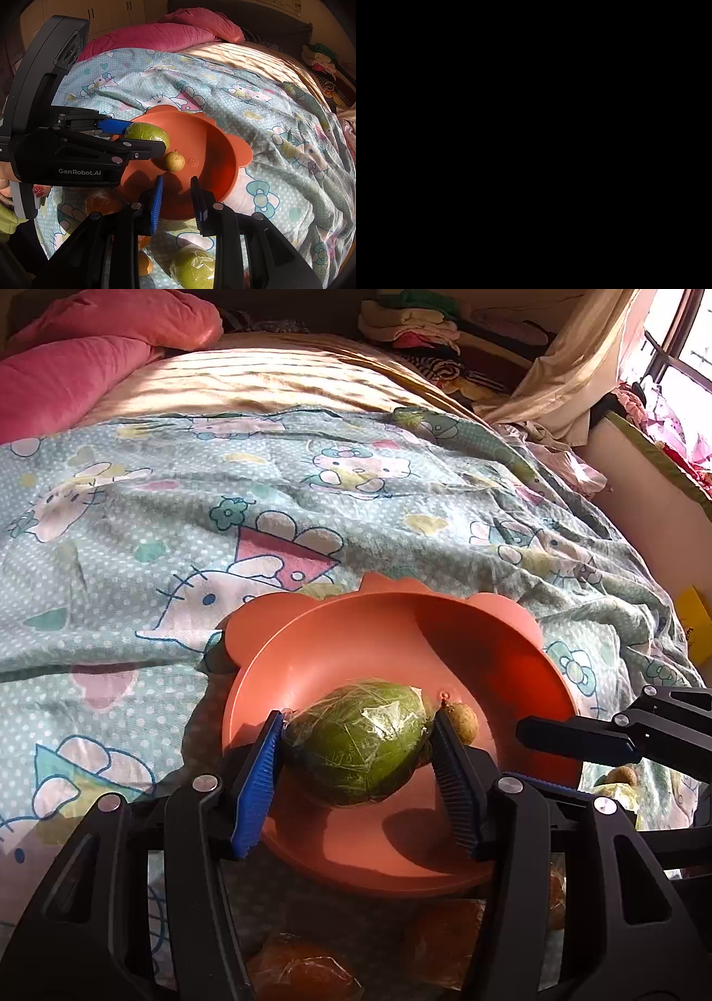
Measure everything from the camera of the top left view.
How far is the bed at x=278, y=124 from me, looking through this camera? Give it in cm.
19.0 centimeters.
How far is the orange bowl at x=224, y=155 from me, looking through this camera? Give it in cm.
14.7 centimeters.
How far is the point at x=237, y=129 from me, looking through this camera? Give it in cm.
17.4 centimeters.
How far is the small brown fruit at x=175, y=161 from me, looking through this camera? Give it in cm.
14.3 centimeters.
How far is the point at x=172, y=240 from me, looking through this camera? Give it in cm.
10.7 centimeters.
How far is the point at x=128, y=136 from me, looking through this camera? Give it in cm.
14.6 centimeters.
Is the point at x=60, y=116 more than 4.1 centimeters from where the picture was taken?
Yes.
